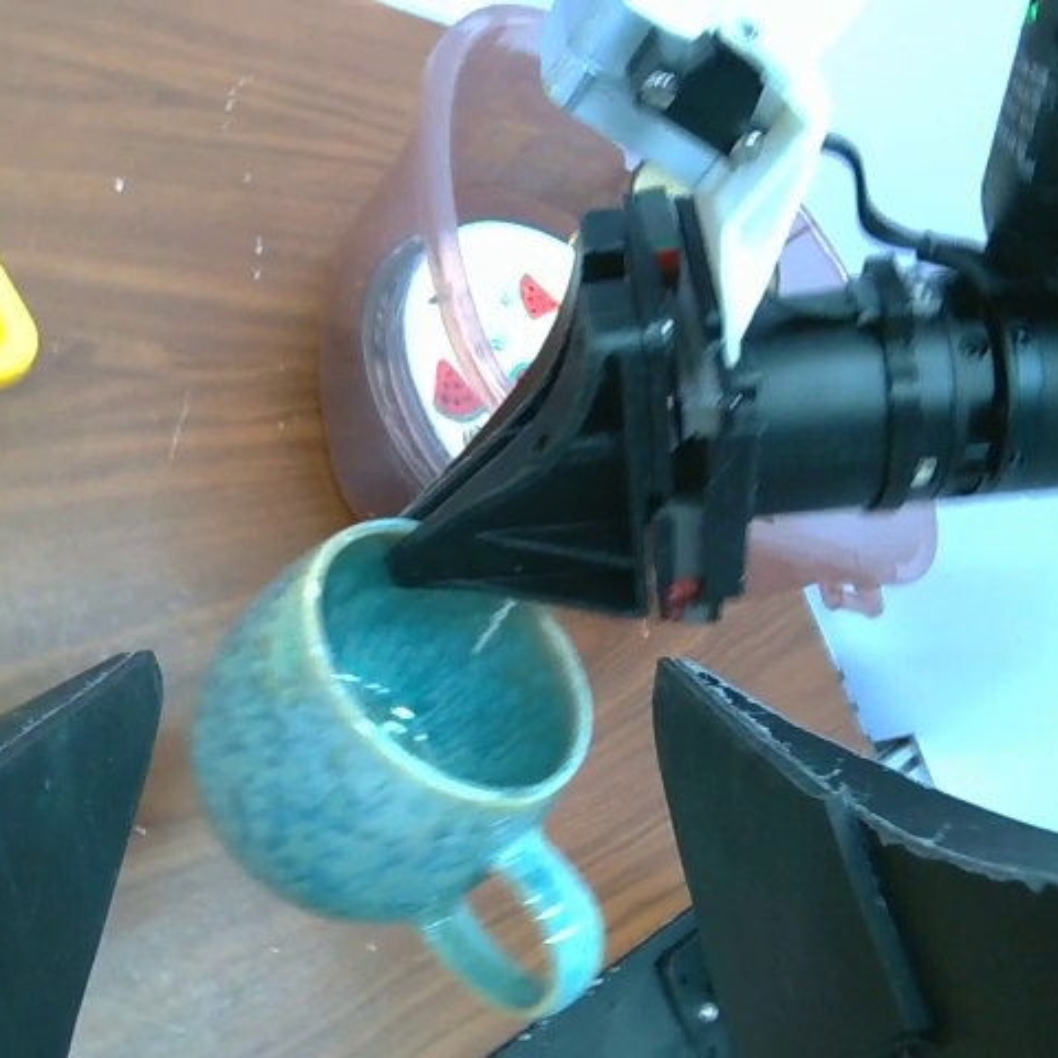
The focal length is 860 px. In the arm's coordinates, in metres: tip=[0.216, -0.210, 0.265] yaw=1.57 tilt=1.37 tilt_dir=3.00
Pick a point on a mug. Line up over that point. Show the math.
Mug: pixel (433, 737)
Spot straight below the gripper: (53, 850)
Offset right in the picture ≈ 0.081 m
Offset up in the picture ≈ 0.025 m
Picture right, in the arm's axes = (cos(yaw), sin(yaw)) = (cos(1.57), sin(1.57)) = (0.001, 1.000)
Picture up, in the arm's axes = (-sin(yaw), cos(yaw)) = (-1.000, 0.001)
Move = offset right × picture right + offset up × picture up = 0.081 × (0.001, 1.000) + 0.025 × (-1.000, 0.001) = (-0.025, 0.081) m
Goal = tip + move = (0.216, -0.210) + (-0.025, 0.081) = (0.191, -0.129) m
Distance to move = √((-0.025)² + 0.081²) = 0.085 m
Already lined up (within 0.02 m)? 0.085 ≥ 0.02, so no
